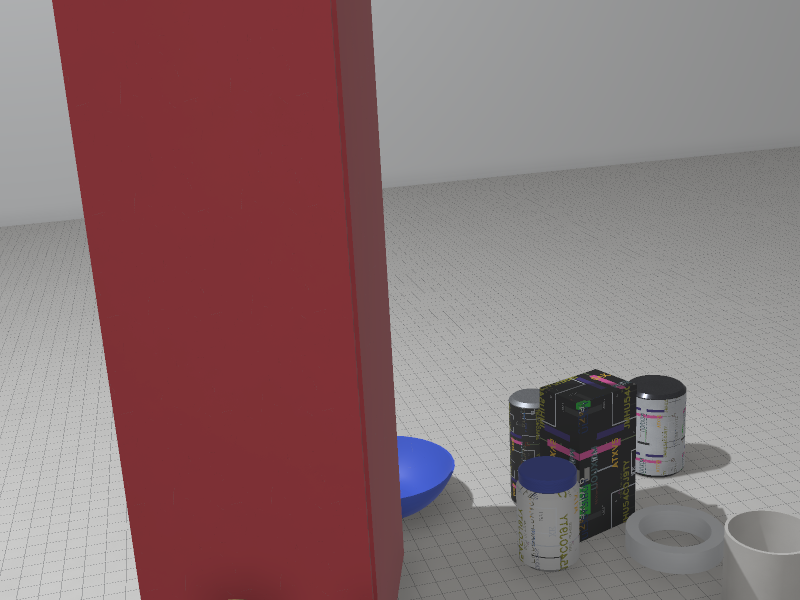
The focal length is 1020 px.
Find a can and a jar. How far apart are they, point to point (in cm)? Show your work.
Can: pixel (660, 425), depth ≈ 122.7 cm
Jar: pixel (548, 513), depth ≈ 103.9 cm
Gap across the image ≈ 17.6 cm
Depth gap = 122.7 − 103.9 = 18.8 cm
Straight-line distance = √(gap across the image² + depth gap²) = √(17.6² + 18.8²) = 25.8 cm
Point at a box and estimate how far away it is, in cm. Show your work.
Location: (594, 443)
Edge pixels: (588, 371), (588, 538)
Size in pixels = 538 − 371 = 167 px
Real size ≈ 18.4 cm
Distance from the camera = focal length × real size ÷ size in pixels = 1020 × 18.4 ÷ 167 = 112.4 cm
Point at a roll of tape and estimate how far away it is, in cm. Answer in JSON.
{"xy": [671, 554], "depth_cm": 104.4}
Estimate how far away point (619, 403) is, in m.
1.104
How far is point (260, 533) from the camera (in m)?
0.856
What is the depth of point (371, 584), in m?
0.862
